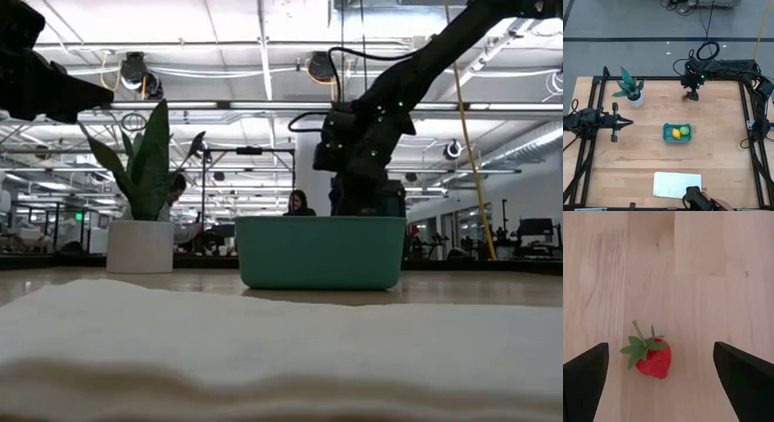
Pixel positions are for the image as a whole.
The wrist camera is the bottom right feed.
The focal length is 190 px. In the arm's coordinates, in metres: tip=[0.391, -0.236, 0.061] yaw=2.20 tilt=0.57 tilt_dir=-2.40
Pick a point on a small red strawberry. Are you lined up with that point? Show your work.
Small red strawberry: at (653, 359)
Spot straight below the gripper: (659, 351)
Error right in the image ≈ -0.005 m
Error up in the image ≈ -0.005 m
Image right, in the arm's axes = (cos(yaw), sin(yaw)) = (cos(2.20), sin(2.20)) = (-0.589, 0.808)
Image up, in the arm's axes = (-sin(yaw), cos(yaw)) = (-0.808, -0.589)
Move = error right × image right + error up × image up = -0.005 × (-0.589, 0.808) + (-0.005) × (-0.808, -0.589) = (0.007, -0.001) m
Goal = tip + move = (0.391, -0.236) + (0.007, -0.001) = (0.398, -0.237) m
Distance to move = √(0.007² + (-0.001)²) = 0.007 m
Lined up (within 0.02 m)? 0.007 < 0.02, so yes
